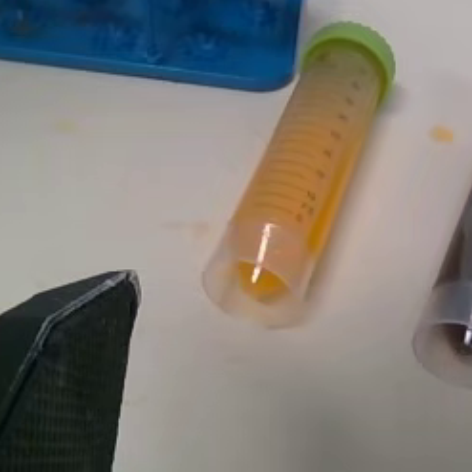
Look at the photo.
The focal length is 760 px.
Project the centers of the yellow test tube and the green cap at (344, 31) onto the image's horizontal axis. Which end of the resulting interval, right or left, comes from the yellow test tube?
left
In a NumPy image array indexed as img[row, col] with row 0 at the top, is the row index of the green cap at (344, 31) larger than that of the yellow test tube?
no
If the column index for the yellow test tube were accidentally copied from the green cap at (344, 31), would it be too large or too small, with columns numbered left to right?
too large
After applying np.flipud to the image, which would appear higher, the yellow test tube or the green cap at (344, 31)?
the yellow test tube
